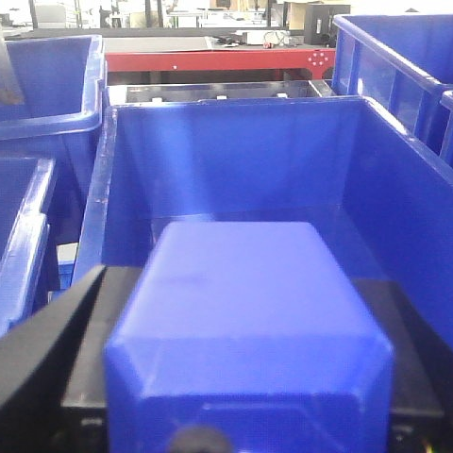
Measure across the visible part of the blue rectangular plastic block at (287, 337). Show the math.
Actual size ≈ 4.1 cm
Edges: (109, 337), (384, 337)
Size in pixels = 384 − 109 = 275 px
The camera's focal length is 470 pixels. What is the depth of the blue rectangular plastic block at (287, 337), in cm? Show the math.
Distance from the camera = focal length × actual size ÷ size in pixels = 470 × 4.1 ÷ 275 = 7.0 cm
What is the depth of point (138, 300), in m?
0.080
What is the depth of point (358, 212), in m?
0.653
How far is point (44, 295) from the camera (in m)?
0.378
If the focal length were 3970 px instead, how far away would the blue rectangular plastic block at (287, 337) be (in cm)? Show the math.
Distance from the camera = focal length × actual size ÷ size in pixels = 3970 × 4.1 ÷ 275 = 59.2 cm
